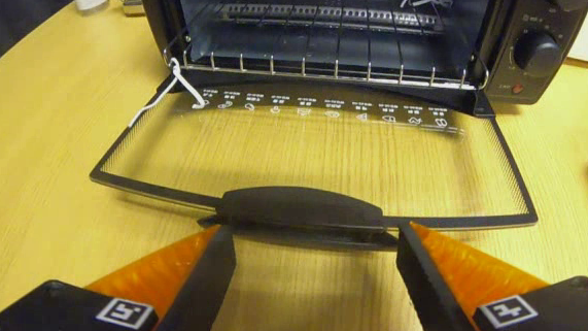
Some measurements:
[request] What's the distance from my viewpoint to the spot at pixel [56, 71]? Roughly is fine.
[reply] 0.33 meters
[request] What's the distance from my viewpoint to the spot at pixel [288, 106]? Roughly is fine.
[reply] 0.28 meters
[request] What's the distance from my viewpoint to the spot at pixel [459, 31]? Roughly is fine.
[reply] 0.24 meters
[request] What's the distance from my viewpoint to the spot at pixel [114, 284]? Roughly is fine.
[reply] 0.10 meters
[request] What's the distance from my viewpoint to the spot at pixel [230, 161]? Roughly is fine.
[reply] 0.25 meters
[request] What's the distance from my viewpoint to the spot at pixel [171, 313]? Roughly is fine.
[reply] 0.09 meters
